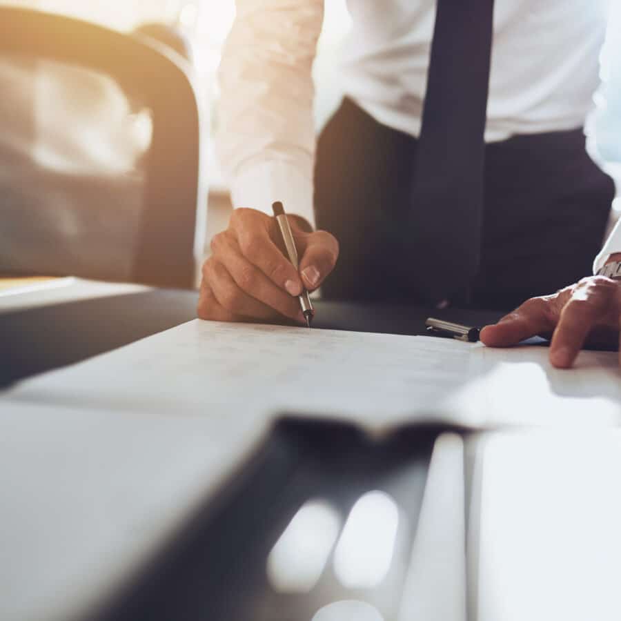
Straight-line distance, the shirt cuff near <274, 189> to the black trousers near <515, 212>: 0.322 m.
